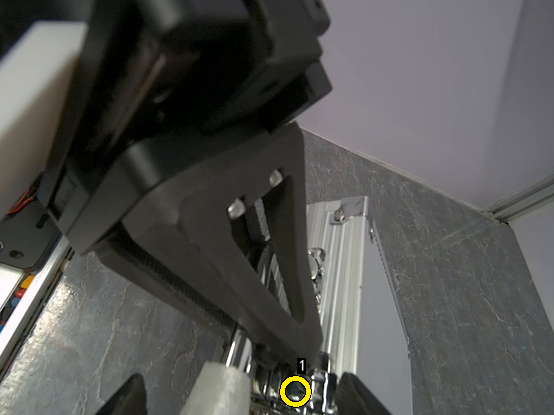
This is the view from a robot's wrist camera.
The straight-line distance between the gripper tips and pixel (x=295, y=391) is 0.8in.
